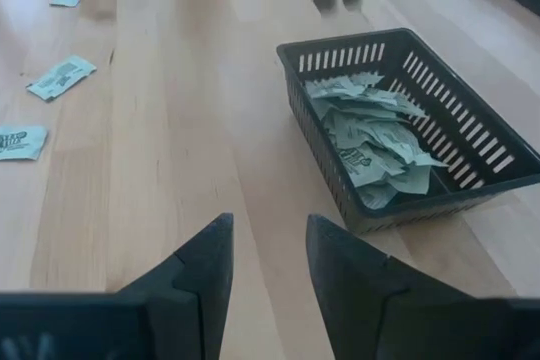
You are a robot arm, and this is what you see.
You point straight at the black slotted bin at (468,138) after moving 14.1 centimetres right and 0.6 centimetres up.
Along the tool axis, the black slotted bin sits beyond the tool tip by 11.4 centimetres.
